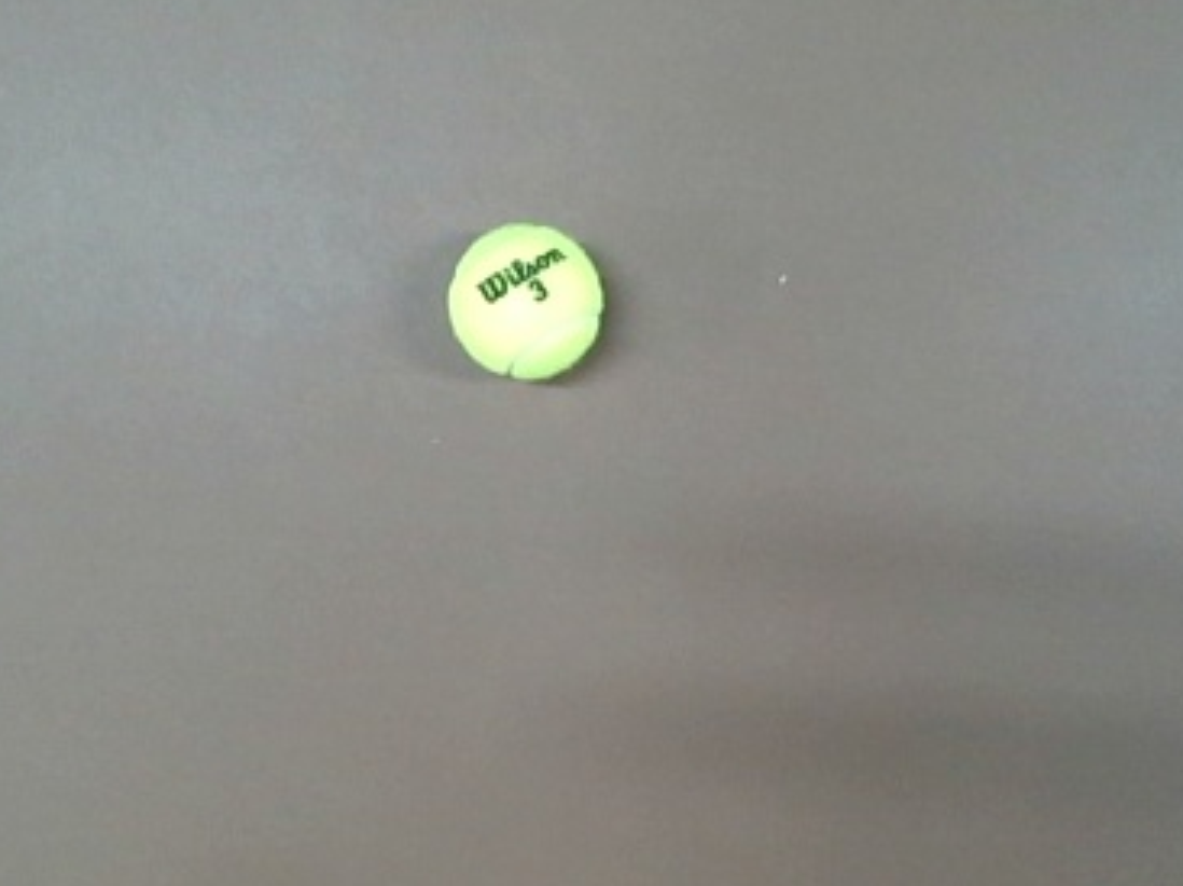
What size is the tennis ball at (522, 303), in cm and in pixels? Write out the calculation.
Physical size ≈ 7.0 cm
Edges: (447, 303), (606, 303)
Size in pixels = 606 - 447 = 159 px
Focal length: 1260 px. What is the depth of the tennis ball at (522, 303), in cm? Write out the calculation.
Distance = focal length × physical size / size in pixels = 1260 × 7.0 / 159 = 55.5 cm
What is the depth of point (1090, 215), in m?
0.599
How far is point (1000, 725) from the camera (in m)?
0.641
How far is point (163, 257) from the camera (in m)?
0.596
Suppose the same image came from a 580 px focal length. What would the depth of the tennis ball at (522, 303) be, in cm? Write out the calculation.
Distance = focal length × physical size / size in pixels = 580 × 7.0 / 159 = 25.5 cm
